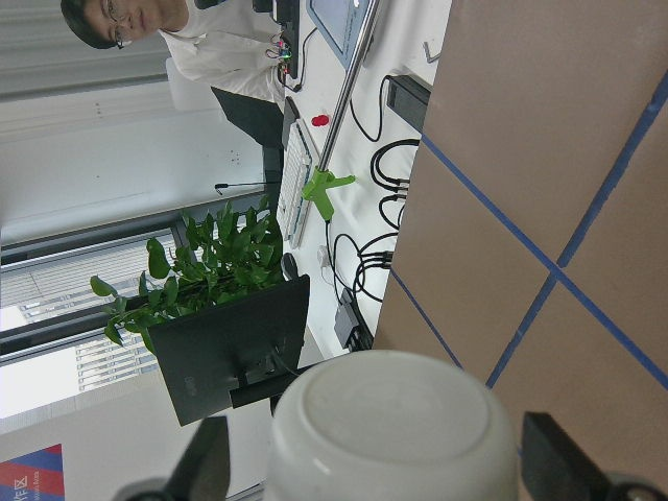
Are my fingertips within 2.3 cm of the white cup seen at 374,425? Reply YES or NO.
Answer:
YES
